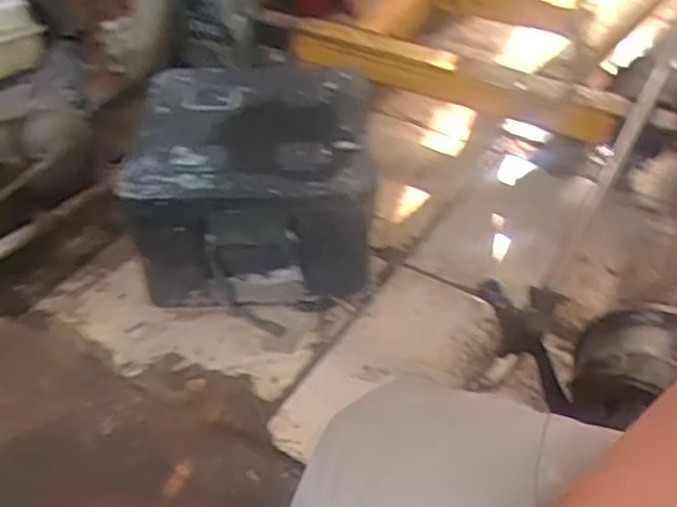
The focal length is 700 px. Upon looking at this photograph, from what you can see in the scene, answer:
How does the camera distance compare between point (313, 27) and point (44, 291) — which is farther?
point (313, 27)

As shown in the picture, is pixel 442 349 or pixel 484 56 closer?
pixel 442 349

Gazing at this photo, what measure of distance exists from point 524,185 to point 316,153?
56.8cm

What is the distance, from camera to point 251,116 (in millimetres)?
1109

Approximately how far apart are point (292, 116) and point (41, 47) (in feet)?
1.28

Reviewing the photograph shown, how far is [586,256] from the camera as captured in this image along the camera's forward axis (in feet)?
3.76

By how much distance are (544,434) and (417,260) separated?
84.9 centimetres

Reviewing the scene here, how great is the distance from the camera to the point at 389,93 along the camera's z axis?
4.874 feet

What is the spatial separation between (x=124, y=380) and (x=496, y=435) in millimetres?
772

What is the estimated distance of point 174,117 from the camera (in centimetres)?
111.4

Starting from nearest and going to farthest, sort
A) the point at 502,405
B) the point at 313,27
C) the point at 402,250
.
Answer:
the point at 502,405 → the point at 402,250 → the point at 313,27

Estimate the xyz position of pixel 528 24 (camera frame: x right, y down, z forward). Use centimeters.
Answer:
(43.4, -52.4, 158.7)

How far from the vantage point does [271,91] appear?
1237 mm

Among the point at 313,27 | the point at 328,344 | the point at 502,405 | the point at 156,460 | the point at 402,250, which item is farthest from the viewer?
the point at 313,27

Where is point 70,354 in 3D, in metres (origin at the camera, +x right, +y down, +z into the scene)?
(-0.394, 0.148, 1.043)

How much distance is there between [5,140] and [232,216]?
1.230ft

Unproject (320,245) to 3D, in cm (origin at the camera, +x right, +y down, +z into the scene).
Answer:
(-2.7, -1.2, 107.6)

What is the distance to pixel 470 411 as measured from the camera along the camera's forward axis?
0.36 meters

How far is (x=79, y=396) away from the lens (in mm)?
973

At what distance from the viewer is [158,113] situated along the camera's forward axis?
111.7cm

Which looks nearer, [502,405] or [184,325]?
[502,405]

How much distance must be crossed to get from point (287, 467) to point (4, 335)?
491 millimetres

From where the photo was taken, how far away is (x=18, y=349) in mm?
1037
